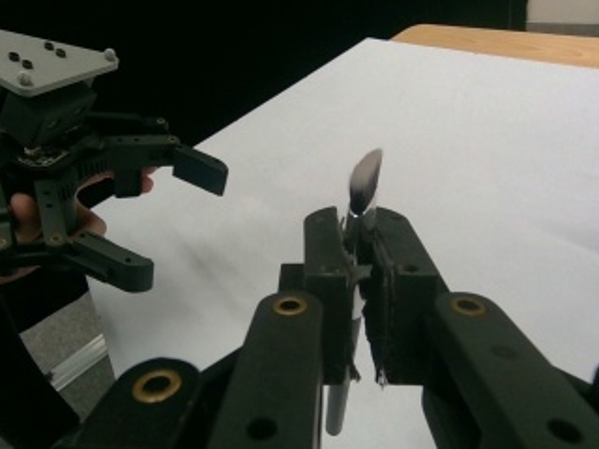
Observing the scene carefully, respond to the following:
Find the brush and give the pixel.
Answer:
[365,176]

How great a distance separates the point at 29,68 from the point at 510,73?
1.401 ft

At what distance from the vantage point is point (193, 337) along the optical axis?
0.313 metres

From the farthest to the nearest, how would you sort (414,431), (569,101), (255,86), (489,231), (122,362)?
(255,86) → (569,101) → (122,362) → (489,231) → (414,431)

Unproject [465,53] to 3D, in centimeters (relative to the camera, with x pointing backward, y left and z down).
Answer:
(-48.6, -20.2, -20.9)

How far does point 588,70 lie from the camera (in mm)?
380

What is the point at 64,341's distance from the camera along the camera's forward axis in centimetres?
122.2

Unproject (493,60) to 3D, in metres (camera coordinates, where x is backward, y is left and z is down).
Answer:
(-0.452, -0.220, -0.186)

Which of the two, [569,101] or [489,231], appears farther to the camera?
[569,101]

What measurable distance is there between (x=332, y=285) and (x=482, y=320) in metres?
0.027

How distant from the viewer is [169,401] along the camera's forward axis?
0.054 metres

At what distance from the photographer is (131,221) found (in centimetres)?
46.5

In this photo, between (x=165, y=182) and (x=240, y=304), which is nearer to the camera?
(x=240, y=304)

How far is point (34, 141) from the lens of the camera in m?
0.220

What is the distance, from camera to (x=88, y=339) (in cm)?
119.7

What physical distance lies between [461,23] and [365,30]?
14.60 inches

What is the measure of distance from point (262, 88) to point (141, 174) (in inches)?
37.19

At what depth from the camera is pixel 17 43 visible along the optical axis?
20.8cm
